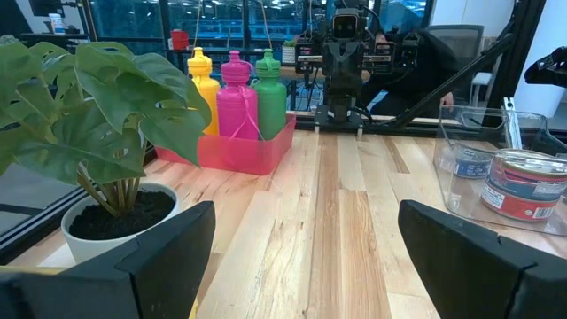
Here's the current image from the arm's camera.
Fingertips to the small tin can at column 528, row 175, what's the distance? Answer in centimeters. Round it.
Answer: Roughly 40cm.
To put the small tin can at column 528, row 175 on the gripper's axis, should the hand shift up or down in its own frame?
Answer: Down.
